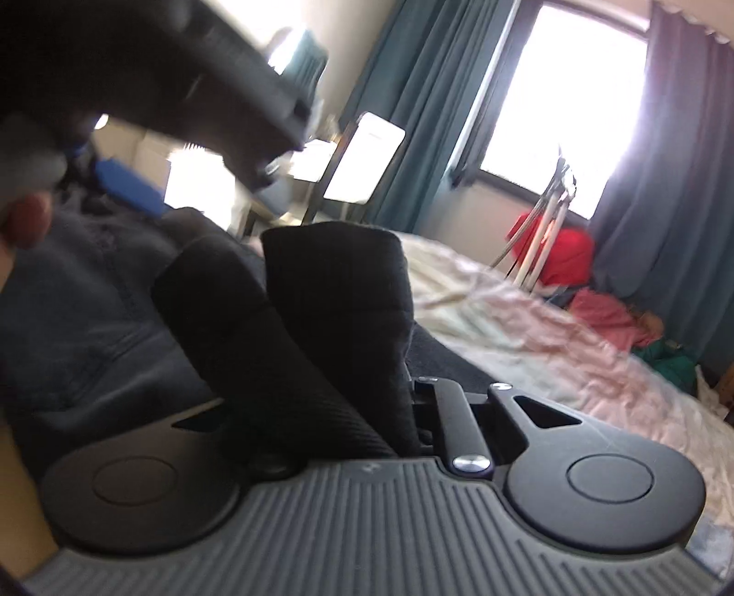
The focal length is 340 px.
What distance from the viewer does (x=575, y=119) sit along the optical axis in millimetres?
1395

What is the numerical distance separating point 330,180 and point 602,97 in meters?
1.487

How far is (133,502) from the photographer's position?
3.8cm

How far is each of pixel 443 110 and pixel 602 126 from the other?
0.864 meters

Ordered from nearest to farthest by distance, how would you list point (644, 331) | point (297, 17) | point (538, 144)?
point (644, 331)
point (297, 17)
point (538, 144)

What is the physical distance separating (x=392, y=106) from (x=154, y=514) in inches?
80.78

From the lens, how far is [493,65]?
1549mm

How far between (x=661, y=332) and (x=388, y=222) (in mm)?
1509

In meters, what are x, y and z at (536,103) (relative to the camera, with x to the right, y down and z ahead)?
(0.874, -0.983, 1.487)

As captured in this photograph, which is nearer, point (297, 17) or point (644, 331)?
point (644, 331)

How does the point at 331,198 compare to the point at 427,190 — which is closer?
the point at 331,198

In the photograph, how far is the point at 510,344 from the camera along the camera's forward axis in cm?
42.9

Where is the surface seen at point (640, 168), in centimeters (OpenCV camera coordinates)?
(125.1, -55.8, 116.8)

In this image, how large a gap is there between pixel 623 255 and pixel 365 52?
1.817m

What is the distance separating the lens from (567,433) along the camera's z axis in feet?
0.199

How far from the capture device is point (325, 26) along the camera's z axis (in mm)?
1424

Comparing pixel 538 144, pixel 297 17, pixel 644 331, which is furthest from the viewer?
pixel 538 144

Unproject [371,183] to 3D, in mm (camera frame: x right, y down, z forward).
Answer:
(-9, -461, 1473)

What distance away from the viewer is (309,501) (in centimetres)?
4.7

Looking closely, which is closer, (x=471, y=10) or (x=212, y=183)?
(x=212, y=183)

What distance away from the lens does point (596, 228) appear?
4.237 ft

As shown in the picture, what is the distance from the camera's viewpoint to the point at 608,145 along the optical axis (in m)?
1.319

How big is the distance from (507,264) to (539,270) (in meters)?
0.191
